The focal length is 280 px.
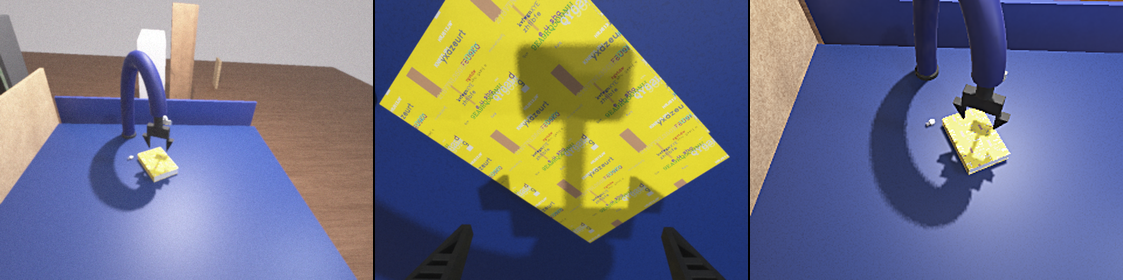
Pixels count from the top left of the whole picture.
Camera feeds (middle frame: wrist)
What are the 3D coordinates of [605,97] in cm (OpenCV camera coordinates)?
(2.8, -2.7, 17.9)

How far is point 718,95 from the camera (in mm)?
213

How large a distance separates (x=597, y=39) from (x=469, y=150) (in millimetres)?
117

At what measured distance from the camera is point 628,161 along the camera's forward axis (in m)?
0.206

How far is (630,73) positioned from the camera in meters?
0.170

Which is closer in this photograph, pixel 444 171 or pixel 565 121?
pixel 565 121

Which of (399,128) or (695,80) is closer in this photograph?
(695,80)

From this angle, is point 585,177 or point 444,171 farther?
point 444,171

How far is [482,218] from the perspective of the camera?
0.296 m

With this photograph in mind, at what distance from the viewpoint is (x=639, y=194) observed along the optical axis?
8.79 inches

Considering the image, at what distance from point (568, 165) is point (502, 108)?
64 mm

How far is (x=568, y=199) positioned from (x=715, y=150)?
0.115 m

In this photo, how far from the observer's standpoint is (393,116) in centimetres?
23.2

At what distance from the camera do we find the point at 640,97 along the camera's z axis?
0.584ft

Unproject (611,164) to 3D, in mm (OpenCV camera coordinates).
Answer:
(37, 18, 208)

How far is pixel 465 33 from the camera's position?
6.31 inches

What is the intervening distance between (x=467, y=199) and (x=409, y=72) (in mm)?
147
